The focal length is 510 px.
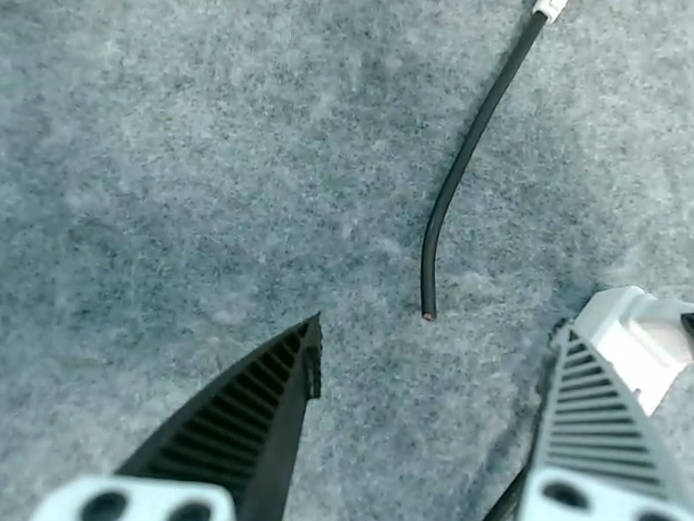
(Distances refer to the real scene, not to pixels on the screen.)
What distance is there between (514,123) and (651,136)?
2.04 inches

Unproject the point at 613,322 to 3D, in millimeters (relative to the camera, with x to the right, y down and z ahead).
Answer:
(83, 19, 161)

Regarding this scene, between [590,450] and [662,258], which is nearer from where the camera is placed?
[590,450]

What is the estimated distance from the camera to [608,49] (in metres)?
0.223

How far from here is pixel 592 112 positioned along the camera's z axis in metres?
0.212

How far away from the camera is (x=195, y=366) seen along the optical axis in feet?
0.711

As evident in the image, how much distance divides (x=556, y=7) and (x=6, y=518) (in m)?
0.323

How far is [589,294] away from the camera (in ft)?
0.593

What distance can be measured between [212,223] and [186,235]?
0.013 metres

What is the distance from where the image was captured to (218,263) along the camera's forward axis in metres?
0.229

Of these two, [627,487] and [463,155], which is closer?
[627,487]

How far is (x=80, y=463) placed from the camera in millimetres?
215

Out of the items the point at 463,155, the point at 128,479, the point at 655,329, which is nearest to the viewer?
the point at 128,479

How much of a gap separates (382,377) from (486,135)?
11.2cm

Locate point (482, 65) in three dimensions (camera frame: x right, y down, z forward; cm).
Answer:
(6.0, -8.7, 23.0)

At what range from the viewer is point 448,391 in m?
0.183

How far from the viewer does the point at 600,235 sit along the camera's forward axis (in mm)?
188

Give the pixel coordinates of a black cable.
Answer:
(466, 159)
